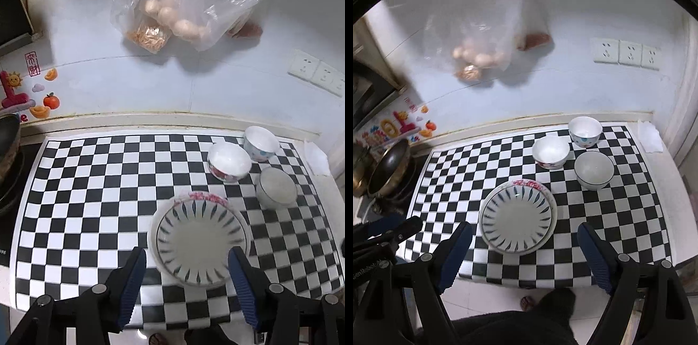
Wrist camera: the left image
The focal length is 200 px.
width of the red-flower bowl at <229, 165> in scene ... 11 centimeters
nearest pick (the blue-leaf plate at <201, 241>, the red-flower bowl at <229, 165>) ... the blue-leaf plate
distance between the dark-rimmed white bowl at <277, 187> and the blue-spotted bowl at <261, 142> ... 16 centimeters
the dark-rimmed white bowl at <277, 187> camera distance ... 46 centimeters
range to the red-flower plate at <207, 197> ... 43 centimeters
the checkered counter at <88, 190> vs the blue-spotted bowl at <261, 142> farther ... the blue-spotted bowl
